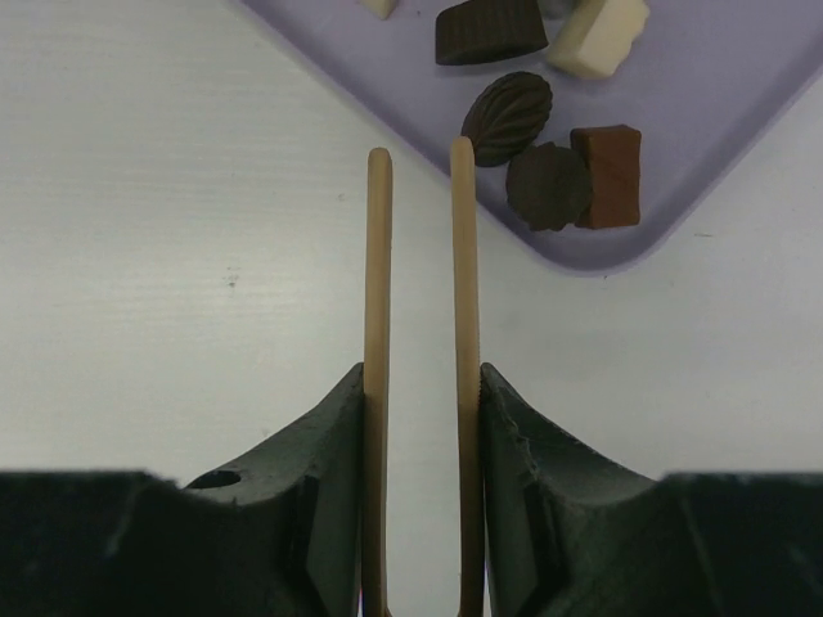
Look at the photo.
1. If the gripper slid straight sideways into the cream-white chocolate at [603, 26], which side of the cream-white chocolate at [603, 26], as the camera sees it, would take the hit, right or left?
left
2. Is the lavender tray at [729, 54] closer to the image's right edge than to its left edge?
yes
